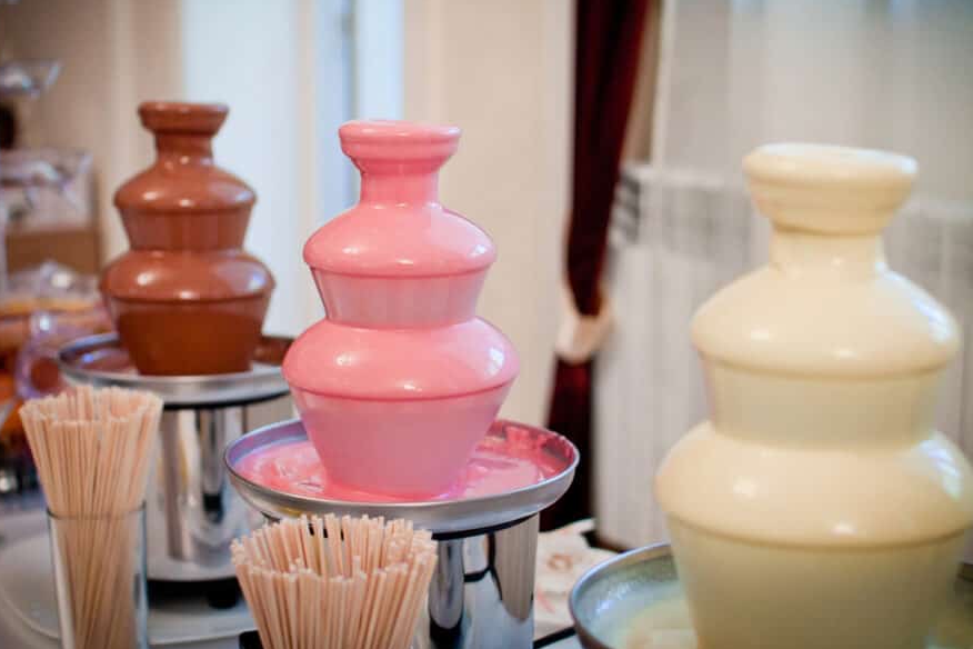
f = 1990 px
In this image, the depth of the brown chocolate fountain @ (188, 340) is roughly 6 feet.
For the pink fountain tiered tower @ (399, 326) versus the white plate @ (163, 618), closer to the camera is the pink fountain tiered tower.
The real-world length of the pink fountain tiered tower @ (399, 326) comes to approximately 1 foot.
